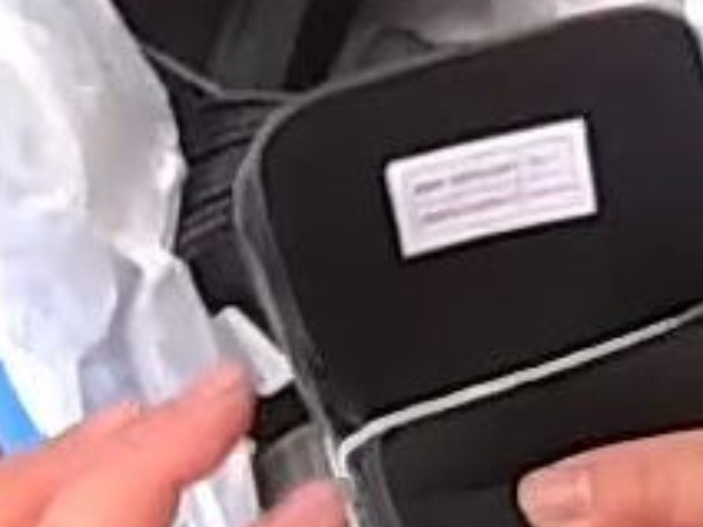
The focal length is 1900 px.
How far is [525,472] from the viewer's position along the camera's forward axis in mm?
396

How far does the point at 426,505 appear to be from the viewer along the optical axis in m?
0.39

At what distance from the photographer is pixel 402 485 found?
0.39 meters

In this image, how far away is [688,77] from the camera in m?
0.39

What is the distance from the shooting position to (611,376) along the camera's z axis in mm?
398

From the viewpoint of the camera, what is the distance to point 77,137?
69.3 centimetres

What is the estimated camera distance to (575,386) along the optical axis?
15.61 inches

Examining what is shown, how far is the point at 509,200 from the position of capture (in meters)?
0.38
